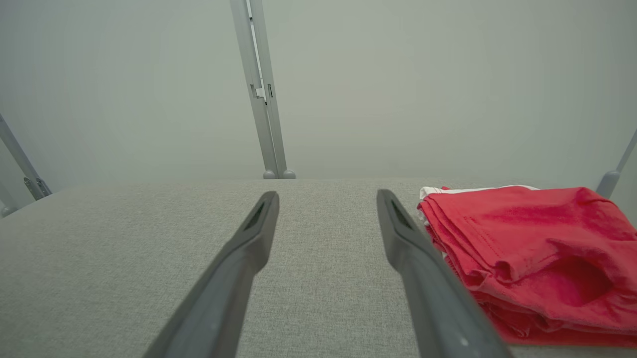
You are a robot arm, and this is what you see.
**Question:** How far away from the viewer does the spot at pixel (62,331) sit? (in m)
**Answer:** about 0.218 m

**Question:** Say the depth of the garment at (527,248). (in m)
**Answer:** about 0.161 m

**Question:** distance camera the spot at pixel (399,343)
(in m)
**Answer:** about 0.191 m

**Question:** the spot at pixel (46,111) further than 0.34 m from cam
Write 1 for yes and 0 for no.
**Answer:** 1

**Question:** From where this photo was taken, how far away is the spot at pixel (352,84)? (in m)
**Answer:** about 0.641 m

